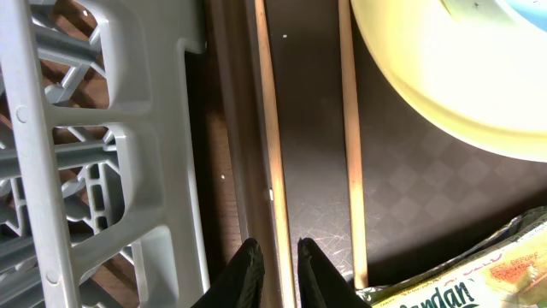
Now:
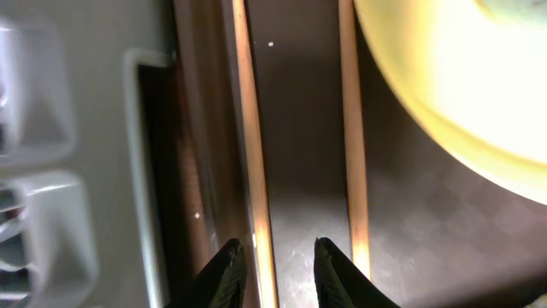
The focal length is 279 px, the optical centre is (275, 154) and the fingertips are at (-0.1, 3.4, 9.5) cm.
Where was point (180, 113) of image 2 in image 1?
[211, 92]
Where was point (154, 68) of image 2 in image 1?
[193, 54]
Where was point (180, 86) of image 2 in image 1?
[214, 70]
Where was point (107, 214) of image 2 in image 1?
[171, 159]
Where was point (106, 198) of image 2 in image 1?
[170, 147]
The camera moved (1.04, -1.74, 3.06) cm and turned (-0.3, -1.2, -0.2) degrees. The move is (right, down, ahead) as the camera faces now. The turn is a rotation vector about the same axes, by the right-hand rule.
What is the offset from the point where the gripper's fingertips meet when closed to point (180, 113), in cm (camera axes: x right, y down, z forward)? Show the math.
Match in image 1: (211, 92)
Lens distortion: small
Corrected for the turn = (211, 92) rotated by (0.3, 1.2, 0.2) degrees = (217, 91)
Shift in x = 217 - 180 = 37 px
Pixels from centre = 217 - 275 = -58 px
Depth = (focal length * move right - pixels from centre * move ahead) / shift = (279 * 1.04 - (-58) * 3.06) / 37 = (290.16 - (-177.48)) / 37 = 467.64 / 37 = 12.6 cm
Right of the camera = (x - centre x) * depth / focal length = (180 - 275) * 12.6 / 279 = -4.3 cm
Down from the camera = (y - centre y) * depth / focal length = (113 - 154) * 12.6 / 279 = -1.9 cm
Offset = (right, down, depth) - fingertips = (-4.3, -1.9, 12.6) - (-0.1, 3.4, 9.5) = (-4.2, -5.3, 3.1) cm
If I closed now, would that point be between the fingertips? no
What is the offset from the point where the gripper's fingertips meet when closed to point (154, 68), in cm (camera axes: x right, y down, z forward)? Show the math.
Match in image 1: (193, 54)
Lens distortion: small
Corrected for the turn = (193, 54) rotated by (0.3, 1.2, 0.2) degrees = (200, 53)
Shift in x = 200 - 154 = 46 px
Pixels from centre = 200 - 275 = -75 px
Depth = (focal length * move right - pixels from centre * move ahead) / shift = (279 * 1.04 - (-75) * 3.06) / 46 = (290.16 - (-229.5)) / 46 = 519.66 / 46 = 11.3 cm
Right of the camera = (x - centre x) * depth / focal length = (154 - 275) * 11.3 / 279 = -4.9 cm
Down from the camera = (y - centre y) * depth / focal length = (68 - 154) * 11.3 / 279 = -3.5 cm
Offset = (right, down, depth) - fingertips = (-4.9, -3.5, 11.3) - (-0.1, 3.4, 9.5) = (-4.8, -6.9, 1.8) cm
If I closed now, would that point be between the fingertips? no
